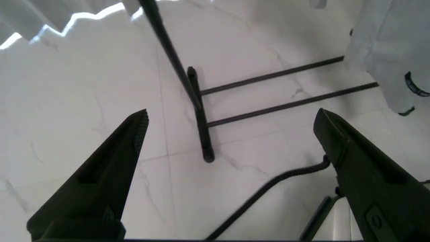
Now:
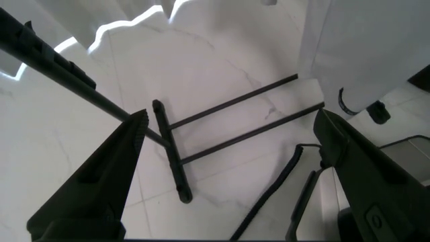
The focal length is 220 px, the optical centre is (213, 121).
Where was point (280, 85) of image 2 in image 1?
[311, 68]
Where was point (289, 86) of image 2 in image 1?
[321, 70]
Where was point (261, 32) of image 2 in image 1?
[297, 20]
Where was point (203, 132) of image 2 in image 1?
[232, 101]
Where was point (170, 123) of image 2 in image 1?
[201, 89]
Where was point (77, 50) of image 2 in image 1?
[122, 16]
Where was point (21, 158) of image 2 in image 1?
[59, 104]
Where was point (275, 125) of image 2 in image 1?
[301, 104]
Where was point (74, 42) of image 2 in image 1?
[122, 8]
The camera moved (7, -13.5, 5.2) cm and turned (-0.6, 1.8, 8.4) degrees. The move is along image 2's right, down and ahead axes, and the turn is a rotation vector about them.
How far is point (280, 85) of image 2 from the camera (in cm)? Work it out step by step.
Match in image 1: (311, 68)
Lens distortion: small
Corrected for the turn = (311, 68) rotated by (0.6, -1.8, -8.4) degrees = (294, 53)
Disparity in y = 53 - 85 = -32 px
Pixels from centre = 53 - 121 = -68 px
Depth = (focal length · move down - pixels from centre · move ahead) / disparity = (220 · (-13.5) - (-68) · 5.2) / (-32) = (-2970 - (-353.6)) / (-32) = -2616.4 / (-32) = 81.8 cm
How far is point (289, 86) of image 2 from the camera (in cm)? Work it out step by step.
Match in image 1: (321, 70)
Lens distortion: small
Corrected for the turn = (321, 70) rotated by (0.6, -1.8, -8.4) degrees = (304, 54)
Disparity in y = 54 - 86 = -32 px
Pixels from centre = 54 - 121 = -67 px
Depth = (focal length · move down - pixels from centre · move ahead) / disparity = (220 · (-13.5) - (-67) · 5.2) / (-32) = (-2970 - (-348.4)) / (-32) = -2621.6 / (-32) = 81.9 cm
